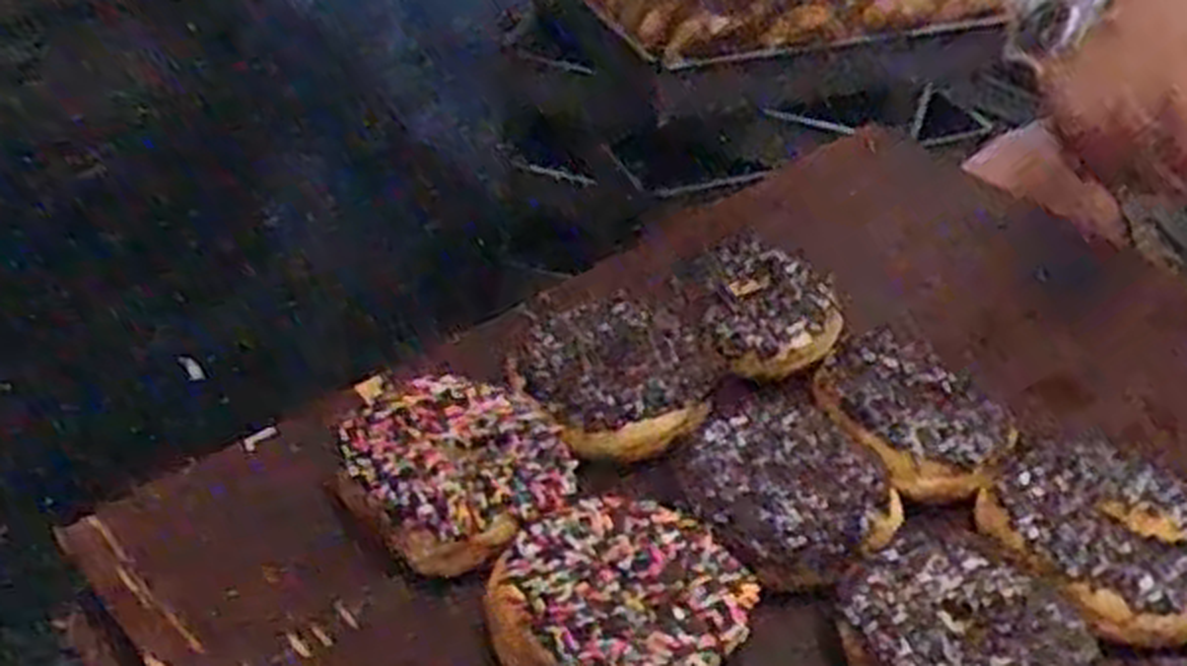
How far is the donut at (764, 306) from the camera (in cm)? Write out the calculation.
Edge pixels: (758, 237), (758, 380)
Actual size ≈ 7.4 cm
Size in the image = 380 - 237 = 143 px
Focal length ≈ 1130 px
Depth = focal length · actual size / size in the image = 1130 · 7.4 / 143 = 58.5 cm
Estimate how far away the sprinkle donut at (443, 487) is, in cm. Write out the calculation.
Edge pixels: (336, 476), (578, 476)
Actual size ≈ 10.4 cm
Size in the image = 578 - 336 = 242 px
Depth = focal length · actual size / size in the image = 1130 · 10.4 / 242 = 48.6 cm
